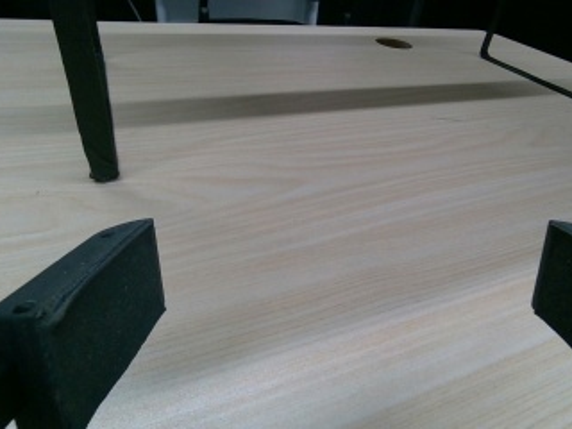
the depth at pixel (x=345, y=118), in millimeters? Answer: approx. 287 millimeters
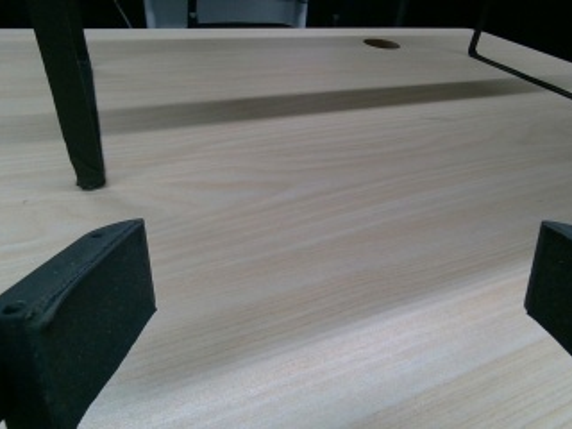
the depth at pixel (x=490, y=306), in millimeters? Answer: approx. 156 millimeters
